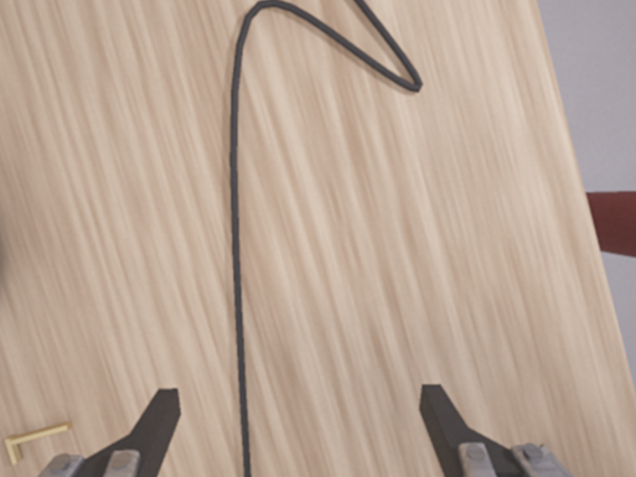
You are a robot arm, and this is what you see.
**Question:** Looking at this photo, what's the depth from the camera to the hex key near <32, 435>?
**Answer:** about 240 millimetres

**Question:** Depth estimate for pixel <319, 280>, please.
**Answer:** about 237 millimetres

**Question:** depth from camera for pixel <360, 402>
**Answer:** about 246 millimetres

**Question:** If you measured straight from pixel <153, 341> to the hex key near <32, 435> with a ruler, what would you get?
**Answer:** about 95 millimetres

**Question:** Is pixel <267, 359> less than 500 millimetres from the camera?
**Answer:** yes

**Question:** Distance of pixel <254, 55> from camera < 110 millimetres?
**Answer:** no

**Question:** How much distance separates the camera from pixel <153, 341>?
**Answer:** about 240 millimetres

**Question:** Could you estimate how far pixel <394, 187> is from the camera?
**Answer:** about 231 millimetres

